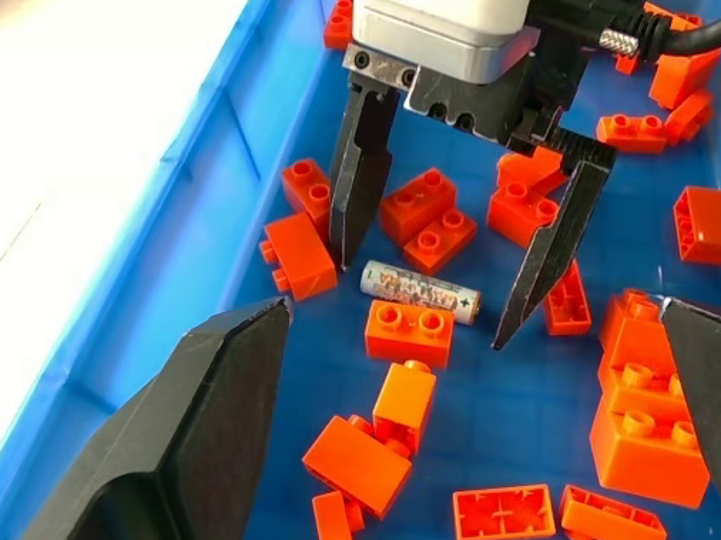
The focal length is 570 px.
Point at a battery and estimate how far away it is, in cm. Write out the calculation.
Pixel: (385, 281)
Endpoints: (362, 274), (477, 309)
Span in pixels = sqrt((477 - 362)^2 + (309 - 274)^2) = 120 px
Actual span: about 4.5 cm
Depth = focal length * actual span / span in pixels = 570 * 4.5 / 120 = 21.4 cm
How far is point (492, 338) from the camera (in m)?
0.210
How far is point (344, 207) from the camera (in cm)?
20.5
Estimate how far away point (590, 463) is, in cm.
18.6
